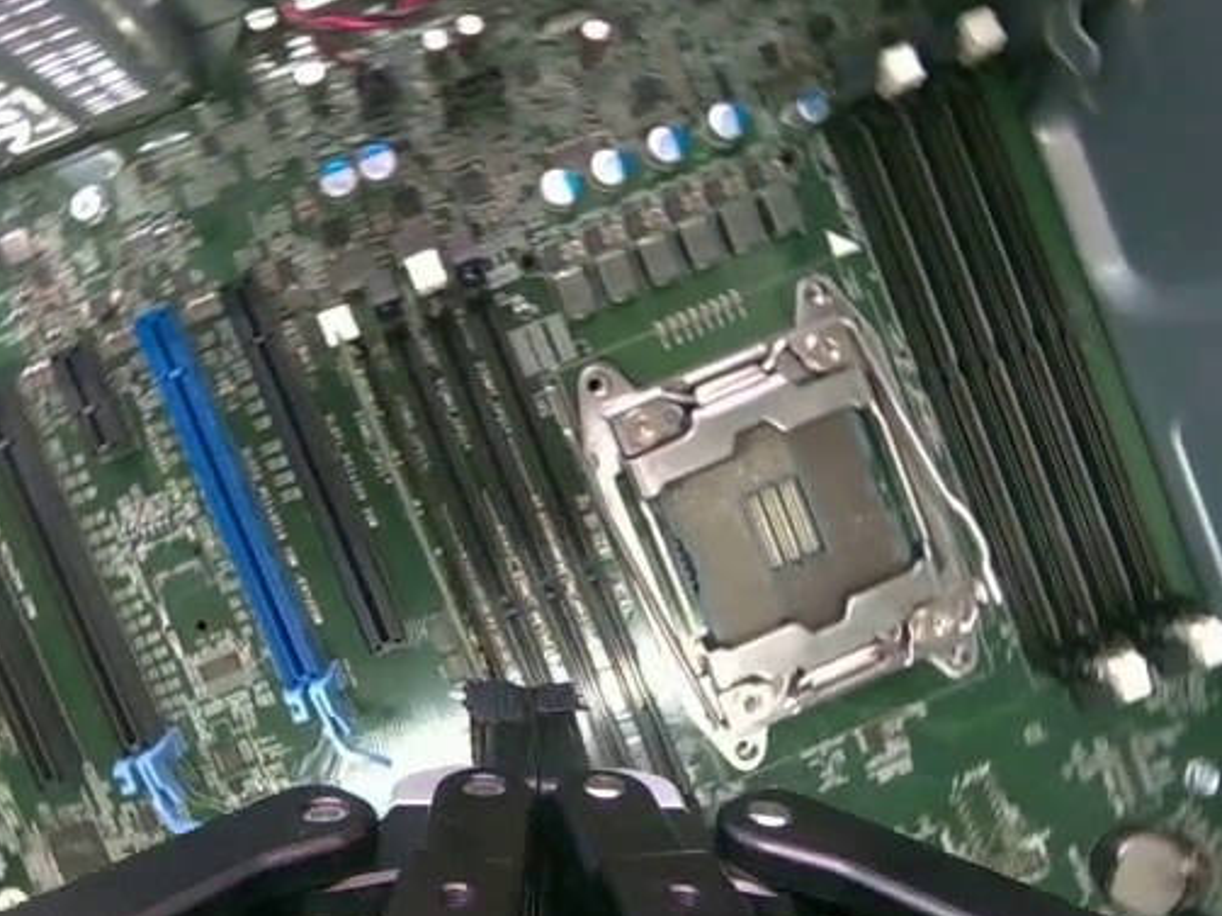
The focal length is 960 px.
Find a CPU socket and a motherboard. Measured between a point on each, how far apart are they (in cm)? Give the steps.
CPU socket: at (781, 509), depth ≈ 22.4 cm
Motherboard: at (608, 326), depth ≈ 22.4 cm
Difference across the image ≈ 5.9 cm
Depth difference = 22.4 − 22.4 = 0.0 cm
Total distance = √(difference across the image² + depth difference²) = √(5.9² + 0.0²) = 5.9 cm
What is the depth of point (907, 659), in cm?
22.4
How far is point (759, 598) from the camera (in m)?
0.22
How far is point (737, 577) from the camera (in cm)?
22.4
